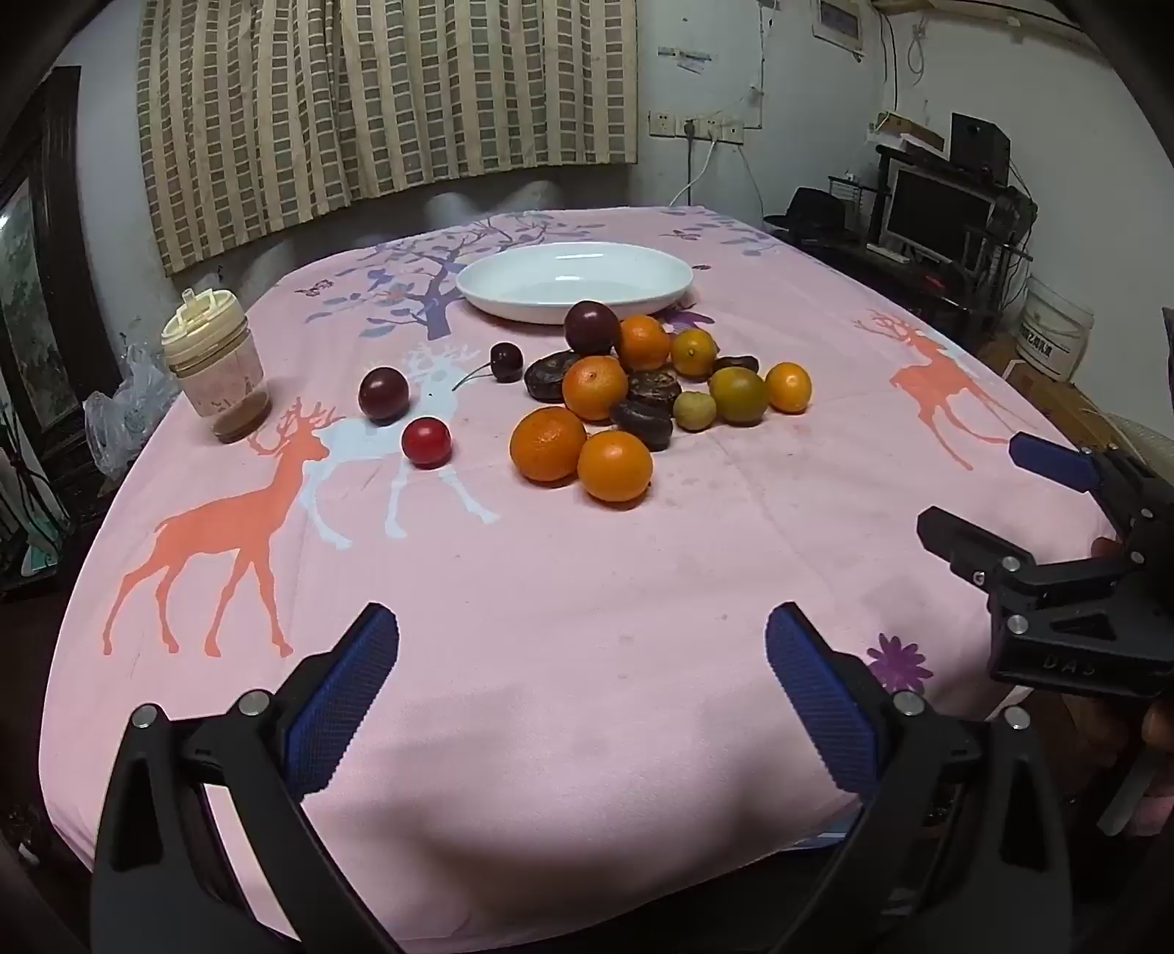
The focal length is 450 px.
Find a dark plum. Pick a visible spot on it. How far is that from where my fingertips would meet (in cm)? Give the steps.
Where the fingertips would meet: pixel (579, 600), depth ≈ 13.1 cm
Dark plum: pixel (591, 327), depth ≈ 30.5 cm
Ahead = object depth − fingertip depth = 30.5 − 13.1 = 17.4 cm
Right of the fingertips ≈ 0.8 cm
Down from the fingertips ≈ -14.4 cm
Straight-line distance = √(ahead² + right² + down²) = √(17.4² + 0.8² + (-14.4)²) = 22.6 cm
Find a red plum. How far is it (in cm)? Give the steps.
Position in the image: (426, 441)
Edges: (422, 417), (430, 469)
Apparent size = √((430 − 422)² + (469 − 417)²) = 53 px
Real size ≈ 3.2 cm
Depth = focal length × real size ÷ apparent size = 450 × 3.2 ÷ 53 = 27.2 cm
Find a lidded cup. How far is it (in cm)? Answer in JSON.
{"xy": [217, 375], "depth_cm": 26.6}
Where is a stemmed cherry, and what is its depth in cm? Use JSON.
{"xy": [507, 362], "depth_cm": 33.0}
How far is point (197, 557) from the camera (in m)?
0.21
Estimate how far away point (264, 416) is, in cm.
32.8
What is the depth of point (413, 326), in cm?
43.0
